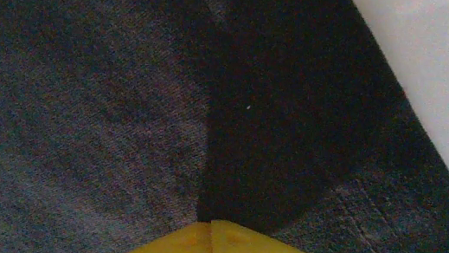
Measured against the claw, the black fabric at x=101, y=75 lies left.
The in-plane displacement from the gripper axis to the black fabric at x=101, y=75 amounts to 0.028 m to the left and 0.043 m up.
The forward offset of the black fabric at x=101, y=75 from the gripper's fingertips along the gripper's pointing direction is 0.012 m.
